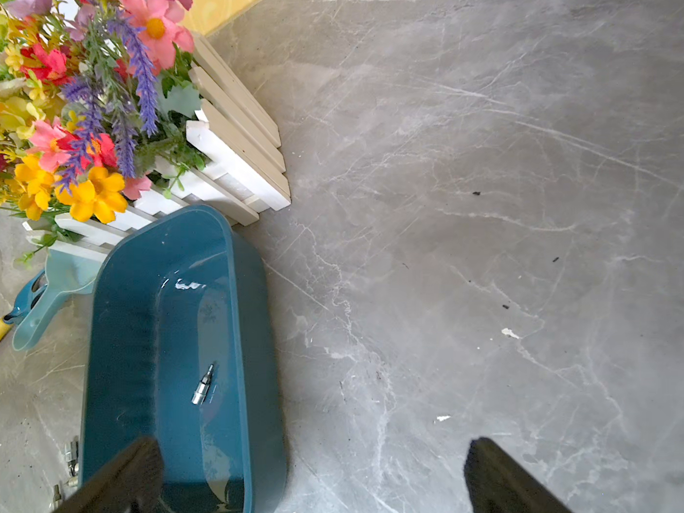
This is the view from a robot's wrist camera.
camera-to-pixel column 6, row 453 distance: 37.2 cm.
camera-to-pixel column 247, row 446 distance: 19.4 cm.
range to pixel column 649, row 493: 18.5 cm.
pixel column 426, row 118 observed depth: 29.1 cm.
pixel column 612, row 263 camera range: 21.9 cm.
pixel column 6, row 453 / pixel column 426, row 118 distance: 61.3 cm.
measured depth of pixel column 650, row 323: 20.5 cm.
